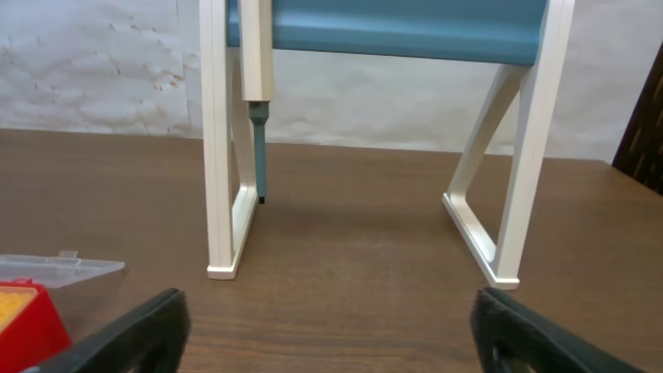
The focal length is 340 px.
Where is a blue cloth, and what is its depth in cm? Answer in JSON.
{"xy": [468, 30], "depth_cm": 26.9}
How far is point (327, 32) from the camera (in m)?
0.268
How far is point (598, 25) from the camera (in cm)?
55.4
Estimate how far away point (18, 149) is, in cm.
54.0
